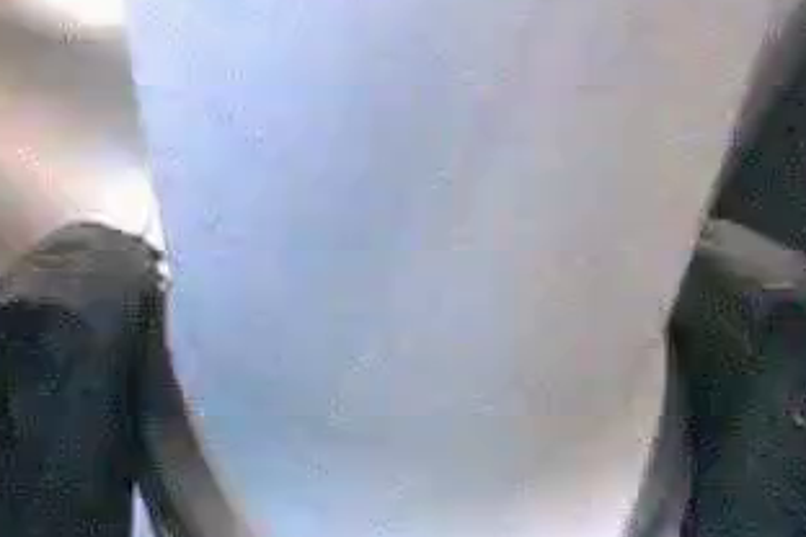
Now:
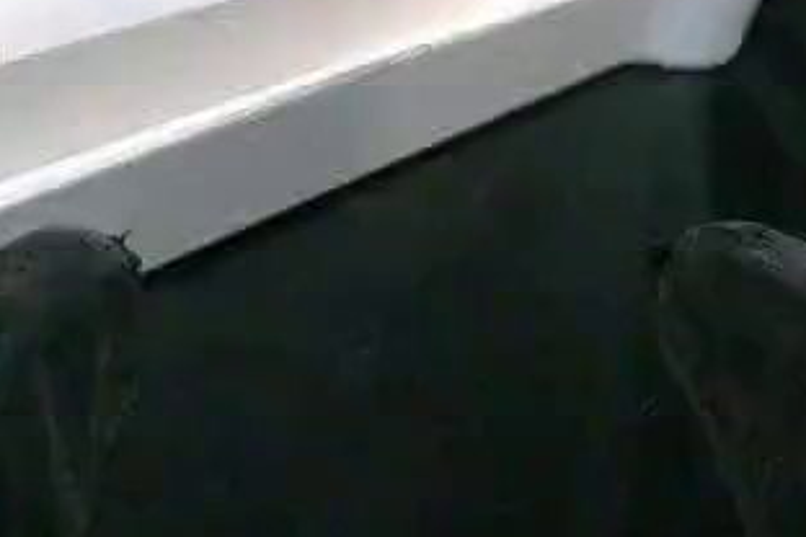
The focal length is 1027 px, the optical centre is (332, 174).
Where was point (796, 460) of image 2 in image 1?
on the gripper
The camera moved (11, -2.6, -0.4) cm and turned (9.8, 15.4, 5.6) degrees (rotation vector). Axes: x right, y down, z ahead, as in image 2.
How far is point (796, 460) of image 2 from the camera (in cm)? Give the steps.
Match in image 1: it moves with the camera, so can't triangulate
Depth by eye ≈ 8.6 cm
